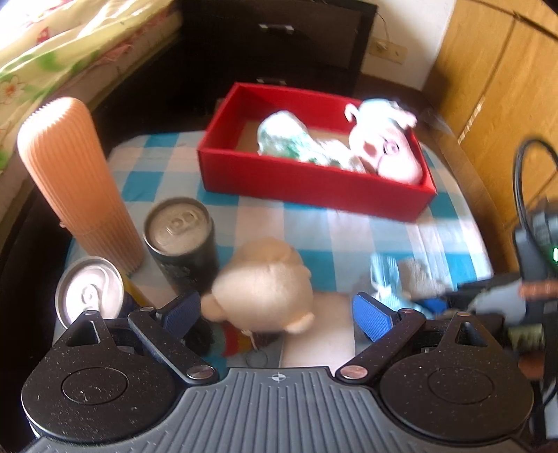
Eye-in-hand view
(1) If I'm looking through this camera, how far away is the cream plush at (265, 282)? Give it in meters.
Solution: Its depth is about 0.197 m.
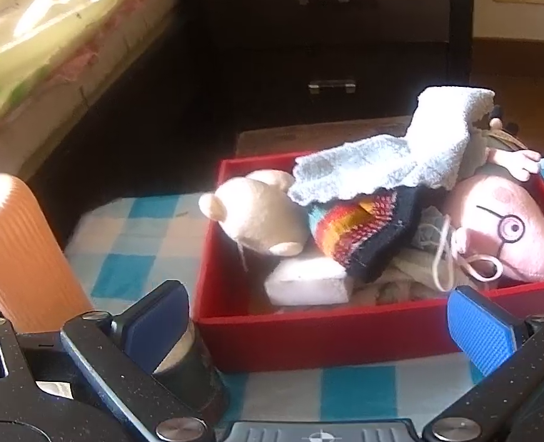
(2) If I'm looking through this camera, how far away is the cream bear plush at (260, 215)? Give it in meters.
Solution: Its depth is about 0.358 m.
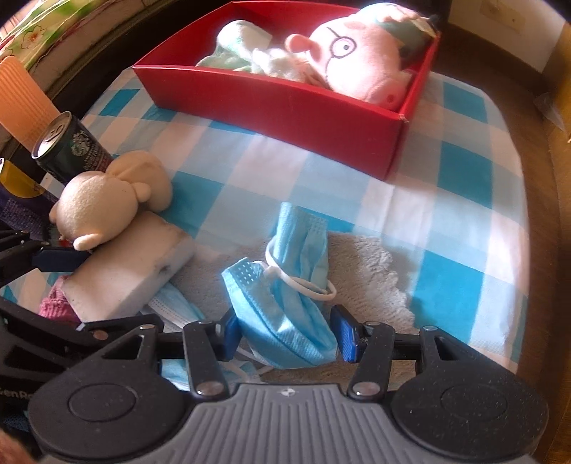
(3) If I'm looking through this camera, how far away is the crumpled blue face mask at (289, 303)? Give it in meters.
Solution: Its depth is about 0.117 m.
